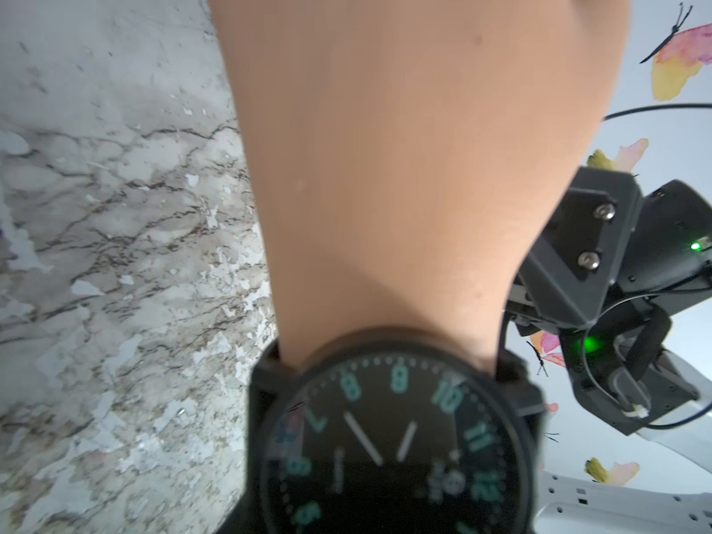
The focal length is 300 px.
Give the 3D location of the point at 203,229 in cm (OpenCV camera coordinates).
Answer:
(-8.1, -1.9, 16.4)

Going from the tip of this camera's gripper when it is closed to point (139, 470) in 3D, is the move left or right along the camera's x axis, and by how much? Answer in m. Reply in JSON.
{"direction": "left", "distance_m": 0.098}

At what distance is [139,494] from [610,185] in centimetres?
22.3

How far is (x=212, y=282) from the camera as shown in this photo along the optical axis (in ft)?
0.550

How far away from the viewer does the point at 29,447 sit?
0.103m

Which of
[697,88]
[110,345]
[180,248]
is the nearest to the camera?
[110,345]

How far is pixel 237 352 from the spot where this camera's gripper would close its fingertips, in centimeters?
11.5

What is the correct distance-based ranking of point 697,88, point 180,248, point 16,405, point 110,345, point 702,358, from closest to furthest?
point 16,405
point 110,345
point 180,248
point 697,88
point 702,358

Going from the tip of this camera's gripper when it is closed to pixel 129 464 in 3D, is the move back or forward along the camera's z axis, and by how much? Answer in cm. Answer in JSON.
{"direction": "forward", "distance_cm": 3.5}

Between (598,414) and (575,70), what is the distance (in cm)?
23.5

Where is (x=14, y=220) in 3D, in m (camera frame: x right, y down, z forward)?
(-0.111, -0.014, 0.102)

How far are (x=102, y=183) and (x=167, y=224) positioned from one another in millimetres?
28

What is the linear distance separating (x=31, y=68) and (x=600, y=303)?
0.697 feet

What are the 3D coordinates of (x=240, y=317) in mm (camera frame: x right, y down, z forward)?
(-70, 29, 184)

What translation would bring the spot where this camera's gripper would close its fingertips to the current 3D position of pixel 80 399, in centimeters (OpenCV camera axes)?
(-10.7, -0.6, 2.1)

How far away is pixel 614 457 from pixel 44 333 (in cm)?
88.1

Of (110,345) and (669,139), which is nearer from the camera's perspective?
(110,345)

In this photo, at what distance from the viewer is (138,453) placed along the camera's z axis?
0.132 m

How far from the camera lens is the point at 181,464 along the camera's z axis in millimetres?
149

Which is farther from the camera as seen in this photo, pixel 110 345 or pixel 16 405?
pixel 110 345

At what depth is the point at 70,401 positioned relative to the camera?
11.2cm

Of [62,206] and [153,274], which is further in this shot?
[153,274]

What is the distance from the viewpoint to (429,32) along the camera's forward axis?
42 mm

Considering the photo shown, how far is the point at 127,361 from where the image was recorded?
0.425 ft

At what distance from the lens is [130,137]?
0.437ft

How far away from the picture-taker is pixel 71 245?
0.376 feet

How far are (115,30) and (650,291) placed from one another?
289 millimetres
